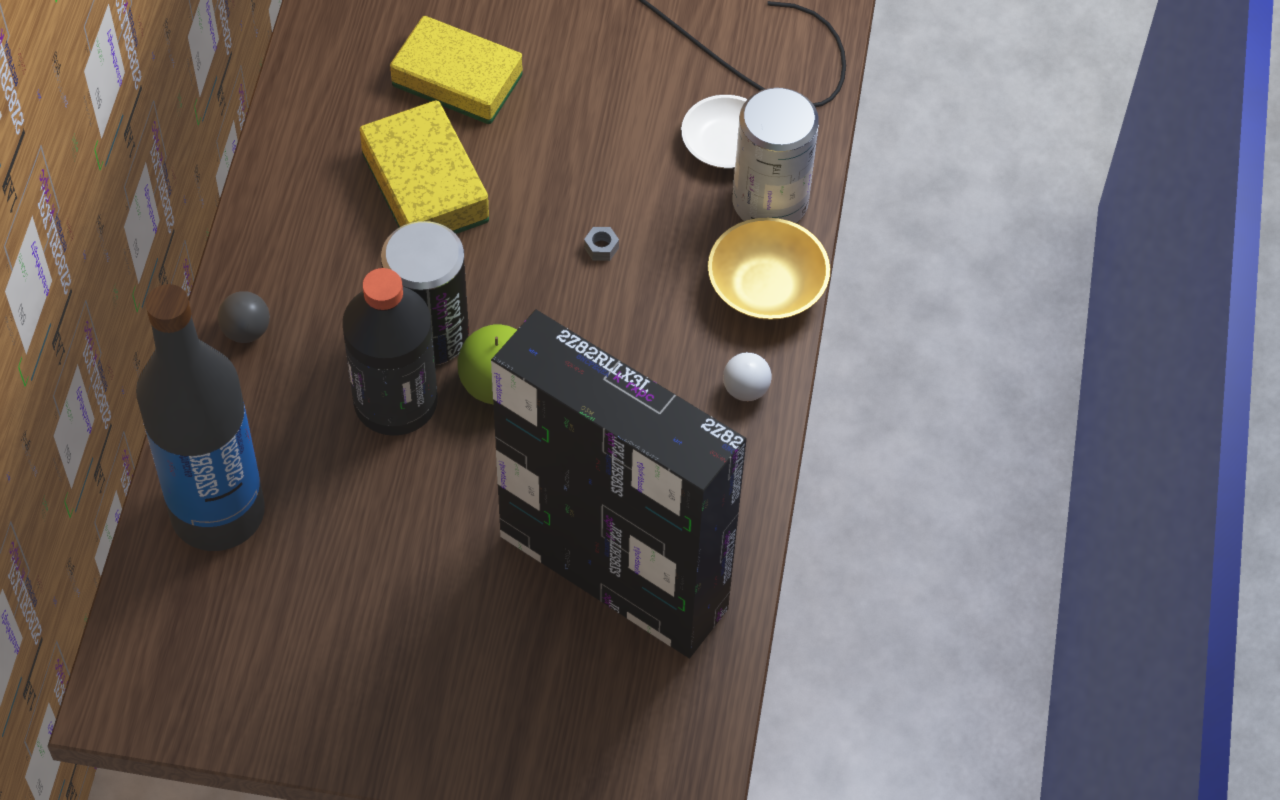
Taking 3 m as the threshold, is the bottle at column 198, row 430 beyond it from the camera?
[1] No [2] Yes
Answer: [1] No
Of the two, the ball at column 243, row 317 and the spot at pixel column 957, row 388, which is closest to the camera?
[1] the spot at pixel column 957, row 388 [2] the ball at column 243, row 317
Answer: [2] the ball at column 243, row 317
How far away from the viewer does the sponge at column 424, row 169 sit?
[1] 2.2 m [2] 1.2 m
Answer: [1] 2.2 m
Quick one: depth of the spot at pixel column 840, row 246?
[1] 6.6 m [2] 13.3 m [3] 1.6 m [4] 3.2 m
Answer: [4] 3.2 m
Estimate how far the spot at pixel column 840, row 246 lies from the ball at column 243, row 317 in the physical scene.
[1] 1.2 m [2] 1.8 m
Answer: [1] 1.2 m
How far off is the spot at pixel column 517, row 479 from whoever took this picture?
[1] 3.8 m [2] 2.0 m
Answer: [2] 2.0 m
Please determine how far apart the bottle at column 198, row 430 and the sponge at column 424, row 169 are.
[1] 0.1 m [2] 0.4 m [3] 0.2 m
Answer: [2] 0.4 m
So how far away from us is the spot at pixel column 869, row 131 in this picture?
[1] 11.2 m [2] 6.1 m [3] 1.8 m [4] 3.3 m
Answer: [4] 3.3 m
